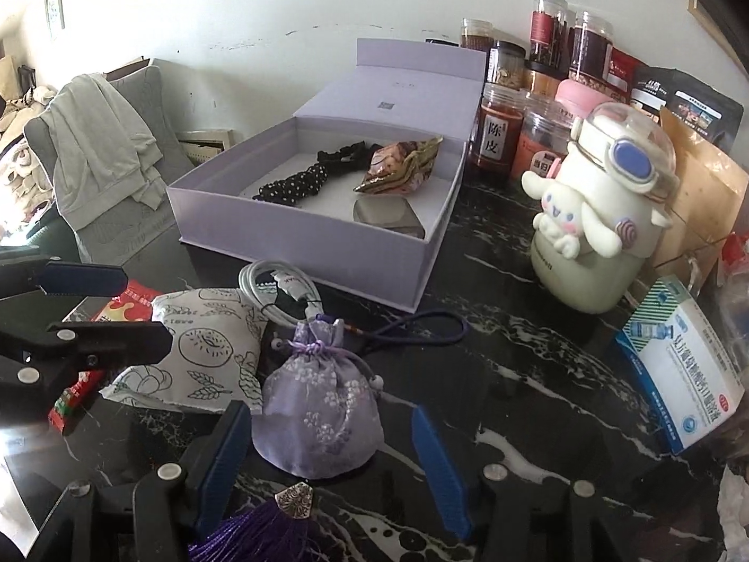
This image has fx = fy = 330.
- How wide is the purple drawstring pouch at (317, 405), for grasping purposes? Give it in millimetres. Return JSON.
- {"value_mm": 54}
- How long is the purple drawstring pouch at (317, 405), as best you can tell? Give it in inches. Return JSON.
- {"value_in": 3.2}
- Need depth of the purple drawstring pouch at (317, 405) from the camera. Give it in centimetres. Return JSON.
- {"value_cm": 14.3}
